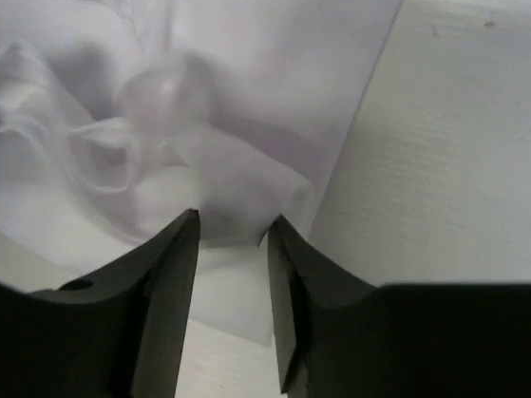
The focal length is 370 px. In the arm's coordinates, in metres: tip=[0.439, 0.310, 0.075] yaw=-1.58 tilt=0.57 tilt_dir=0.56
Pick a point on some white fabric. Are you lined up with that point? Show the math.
White fabric: at (236, 50)
Where the gripper would land: (236, 212)
Error right in the picture: about -0.020 m
Error up in the picture: about 0.058 m
Picture right, in the arm's axes = (cos(yaw), sin(yaw)) = (cos(-1.58), sin(-1.58)) = (-0.009, -1.000)
Picture up, in the arm's axes = (-sin(yaw), cos(yaw)) = (1.000, -0.009)
Move = error right * picture right + error up * picture up = -0.020 * (-0.009, -1.000) + 0.058 * (1.000, -0.009) = (0.058, 0.019) m
Goal = tip + move = (0.439, 0.310) + (0.058, 0.019) = (0.497, 0.329) m
Length of the move = sqrt(0.058^2 + 0.019^2) = 0.061 m
Lined up (within 0.02 m)? 0.061 >= 0.02, so no
